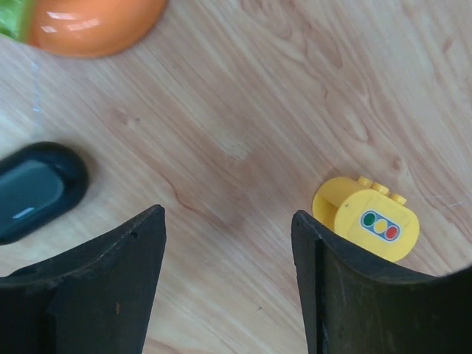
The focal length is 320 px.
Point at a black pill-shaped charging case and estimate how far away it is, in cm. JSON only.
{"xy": [18, 195], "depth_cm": 15.3}
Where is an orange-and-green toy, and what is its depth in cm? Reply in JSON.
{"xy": [74, 27], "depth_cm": 14.5}
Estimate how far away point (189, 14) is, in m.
0.169
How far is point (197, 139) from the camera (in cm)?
18.7
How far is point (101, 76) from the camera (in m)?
0.168
